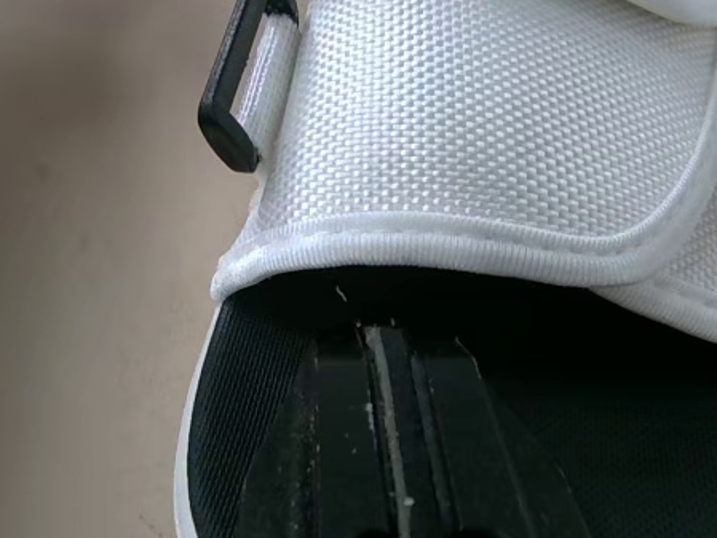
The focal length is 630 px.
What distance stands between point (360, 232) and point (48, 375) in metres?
0.100

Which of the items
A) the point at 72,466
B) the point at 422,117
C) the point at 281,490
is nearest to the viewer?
the point at 281,490

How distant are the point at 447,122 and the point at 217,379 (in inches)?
1.99

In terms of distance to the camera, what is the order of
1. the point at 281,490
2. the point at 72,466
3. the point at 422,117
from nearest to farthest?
the point at 281,490
the point at 422,117
the point at 72,466

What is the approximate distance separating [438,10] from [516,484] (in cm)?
6.8

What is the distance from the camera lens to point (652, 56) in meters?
0.102

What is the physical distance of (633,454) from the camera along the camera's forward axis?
0.320 ft

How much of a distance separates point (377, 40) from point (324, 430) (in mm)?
60

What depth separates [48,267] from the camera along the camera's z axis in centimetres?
16.0

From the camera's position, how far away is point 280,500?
6.1 centimetres

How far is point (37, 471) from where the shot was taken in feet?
0.423

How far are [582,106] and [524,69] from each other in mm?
10

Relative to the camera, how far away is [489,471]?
0.061 metres

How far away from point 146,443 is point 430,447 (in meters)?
0.092

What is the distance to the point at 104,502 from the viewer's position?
4.96 inches

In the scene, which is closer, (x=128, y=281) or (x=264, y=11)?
(x=264, y=11)

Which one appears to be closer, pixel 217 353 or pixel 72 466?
pixel 217 353

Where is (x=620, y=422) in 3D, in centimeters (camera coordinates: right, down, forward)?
(4.1, 2.4, 9.9)

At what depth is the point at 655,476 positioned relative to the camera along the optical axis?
0.320ft

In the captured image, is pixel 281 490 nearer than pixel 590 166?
Yes

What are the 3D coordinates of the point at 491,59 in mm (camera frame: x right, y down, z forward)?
(19, -30, 90)

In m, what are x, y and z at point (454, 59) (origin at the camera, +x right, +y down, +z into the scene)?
(0.013, -0.030, 0.090)

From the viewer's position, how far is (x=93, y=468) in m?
0.130
